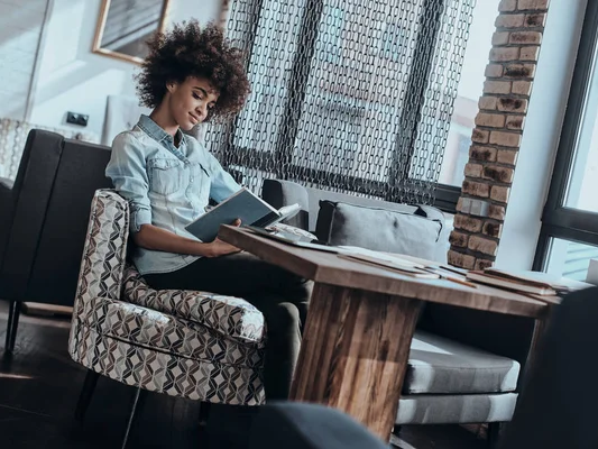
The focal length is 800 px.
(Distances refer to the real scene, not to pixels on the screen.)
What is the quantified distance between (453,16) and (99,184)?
77.2 inches

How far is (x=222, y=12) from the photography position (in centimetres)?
638

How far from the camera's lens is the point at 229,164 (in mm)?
3874

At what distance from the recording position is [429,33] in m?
4.04

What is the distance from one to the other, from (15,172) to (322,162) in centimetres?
265

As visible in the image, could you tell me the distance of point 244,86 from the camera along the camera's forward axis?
3092mm

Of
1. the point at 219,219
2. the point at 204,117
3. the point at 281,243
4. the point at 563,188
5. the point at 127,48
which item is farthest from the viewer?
the point at 127,48

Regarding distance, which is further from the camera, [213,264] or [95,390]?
[95,390]

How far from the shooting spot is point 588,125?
359 cm

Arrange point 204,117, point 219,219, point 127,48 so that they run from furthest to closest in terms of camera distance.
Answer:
point 127,48 → point 204,117 → point 219,219

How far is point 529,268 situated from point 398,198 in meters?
0.71

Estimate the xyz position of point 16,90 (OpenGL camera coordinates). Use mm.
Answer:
(-2032, 964, -5817)

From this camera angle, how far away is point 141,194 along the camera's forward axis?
8.34ft

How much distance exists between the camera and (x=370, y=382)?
6.15 ft

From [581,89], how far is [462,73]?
0.71 metres

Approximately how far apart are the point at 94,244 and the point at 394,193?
6.14 feet

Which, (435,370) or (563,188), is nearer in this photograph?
(435,370)

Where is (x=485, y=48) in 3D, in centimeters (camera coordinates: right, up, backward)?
(94, 88, -402)

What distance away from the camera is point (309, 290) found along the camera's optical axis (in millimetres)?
2578

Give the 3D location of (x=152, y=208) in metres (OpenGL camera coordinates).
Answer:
(-0.49, 0.05, -2.67)

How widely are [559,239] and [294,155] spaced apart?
4.27 feet

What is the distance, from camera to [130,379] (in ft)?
7.64

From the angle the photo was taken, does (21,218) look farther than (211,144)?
No
